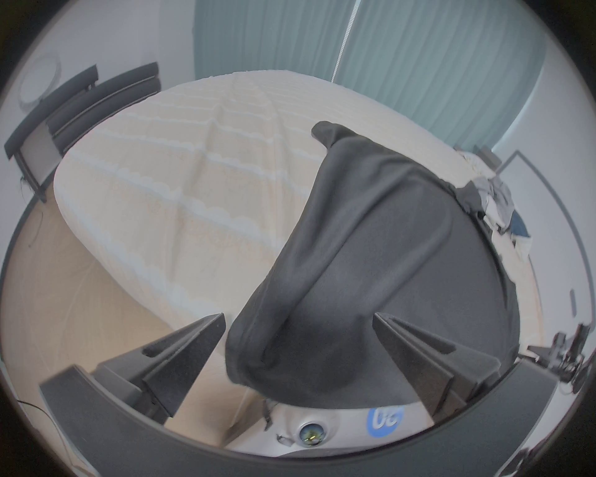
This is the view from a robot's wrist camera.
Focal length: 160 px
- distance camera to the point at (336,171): 0.185 metres.
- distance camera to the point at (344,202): 0.171 metres.
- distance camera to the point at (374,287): 0.131 metres.
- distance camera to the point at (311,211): 0.149 metres.
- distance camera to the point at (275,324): 0.099 metres.
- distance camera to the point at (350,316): 0.114 metres.
